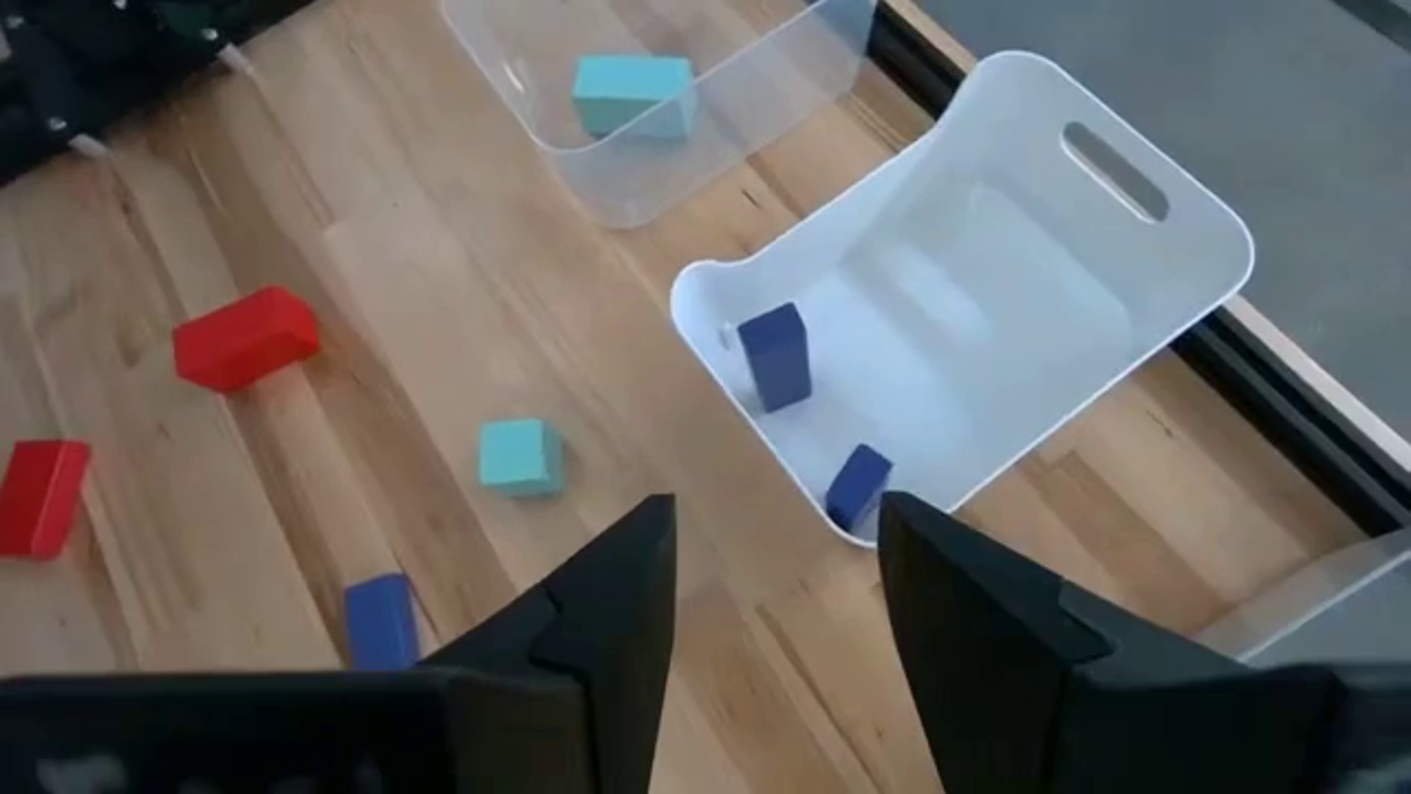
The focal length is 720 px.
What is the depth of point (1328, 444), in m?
0.301
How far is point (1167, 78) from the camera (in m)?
1.370
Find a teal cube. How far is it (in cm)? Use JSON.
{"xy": [521, 444], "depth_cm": 32.9}
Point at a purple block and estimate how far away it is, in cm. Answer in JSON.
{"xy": [772, 334], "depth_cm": 27.8}
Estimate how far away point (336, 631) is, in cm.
34.0
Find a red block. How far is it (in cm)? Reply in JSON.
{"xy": [256, 334], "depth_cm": 36.7}
